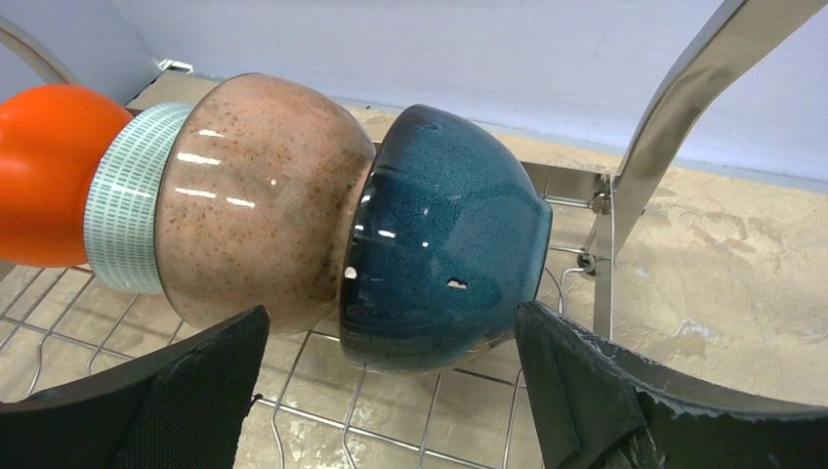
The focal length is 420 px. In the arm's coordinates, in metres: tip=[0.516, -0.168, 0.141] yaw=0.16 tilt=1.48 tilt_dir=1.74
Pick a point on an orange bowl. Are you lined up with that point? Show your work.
Orange bowl: at (62, 121)
Spot straight below the gripper: (398, 309)
Error right in the image: about -0.189 m
Error up in the image: about 0.120 m
Image right, in the arm's axes = (cos(yaw), sin(yaw)) = (cos(0.16), sin(0.16)) = (0.987, 0.159)
Image up, in the arm's axes = (-sin(yaw), cos(yaw)) = (-0.159, 0.987)
Move = error right * image right + error up * image up = -0.189 * (0.987, 0.159) + 0.120 * (-0.159, 0.987) = (-0.206, 0.088) m
Goal = tip + move = (0.516, -0.168) + (-0.206, 0.088) = (0.310, -0.080) m
Distance to move = sqrt((-0.206)^2 + 0.088^2) = 0.224 m
Lined up (within 0.02 m)? 0.224 >= 0.02, so no
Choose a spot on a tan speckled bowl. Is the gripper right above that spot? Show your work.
Tan speckled bowl: at (271, 155)
Spot straight below the gripper: (398, 309)
Error right in the image: about -0.047 m
Error up in the image: about 0.052 m
Image right, in the arm's axes = (cos(yaw), sin(yaw)) = (cos(0.16), sin(0.16)) = (0.987, 0.159)
Image up, in the arm's axes = (-sin(yaw), cos(yaw)) = (-0.159, 0.987)
Move = error right * image right + error up * image up = -0.047 * (0.987, 0.159) + 0.052 * (-0.159, 0.987) = (-0.055, 0.044) m
Goal = tip + move = (0.516, -0.168) + (-0.055, 0.044) = (0.461, -0.124) m
Distance to move = sqrt((-0.055)^2 + 0.044^2) = 0.070 m
Lined up (within 0.02 m)? 0.070 >= 0.02, so no
